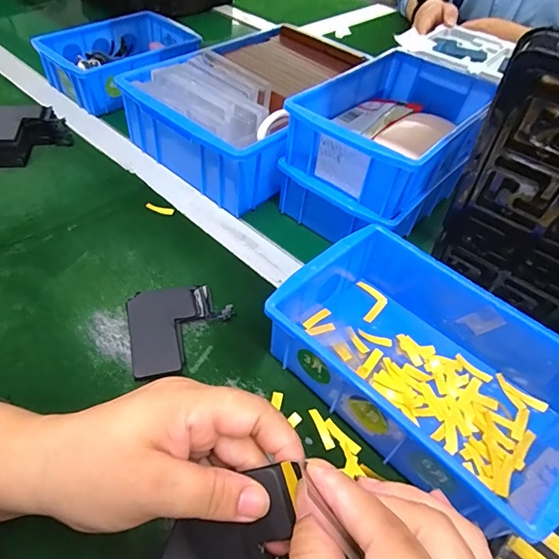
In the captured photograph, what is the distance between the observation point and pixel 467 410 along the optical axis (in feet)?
1.04

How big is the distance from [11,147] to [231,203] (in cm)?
25.6

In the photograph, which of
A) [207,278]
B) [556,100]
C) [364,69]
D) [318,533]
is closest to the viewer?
[318,533]

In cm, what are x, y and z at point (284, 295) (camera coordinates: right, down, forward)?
(0.2, 1.1, 30.2)

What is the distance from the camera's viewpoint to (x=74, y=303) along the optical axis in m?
0.35

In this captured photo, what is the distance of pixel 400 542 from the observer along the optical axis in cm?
14.2

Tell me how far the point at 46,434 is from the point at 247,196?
30.7 centimetres

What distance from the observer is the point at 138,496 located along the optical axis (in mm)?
163

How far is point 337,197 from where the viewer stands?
390 millimetres

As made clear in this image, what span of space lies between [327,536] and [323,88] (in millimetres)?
364

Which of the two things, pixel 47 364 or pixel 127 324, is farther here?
pixel 127 324

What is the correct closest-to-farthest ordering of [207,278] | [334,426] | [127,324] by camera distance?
[334,426] → [127,324] → [207,278]

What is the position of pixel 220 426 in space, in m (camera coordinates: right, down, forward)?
(-0.028, 0.065, 0.187)

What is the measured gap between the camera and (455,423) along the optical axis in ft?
1.02

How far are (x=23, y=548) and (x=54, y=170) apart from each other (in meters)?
0.38

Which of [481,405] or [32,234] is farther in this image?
[32,234]

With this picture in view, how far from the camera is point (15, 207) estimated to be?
1.354ft

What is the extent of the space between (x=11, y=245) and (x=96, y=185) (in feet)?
0.38

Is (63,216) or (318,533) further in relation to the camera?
(63,216)

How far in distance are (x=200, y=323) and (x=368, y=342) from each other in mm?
138

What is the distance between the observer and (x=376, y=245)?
36.5 cm

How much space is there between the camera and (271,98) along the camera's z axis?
0.48 m

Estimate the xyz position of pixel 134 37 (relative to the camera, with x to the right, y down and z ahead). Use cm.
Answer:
(-23.1, -38.1, 64.6)
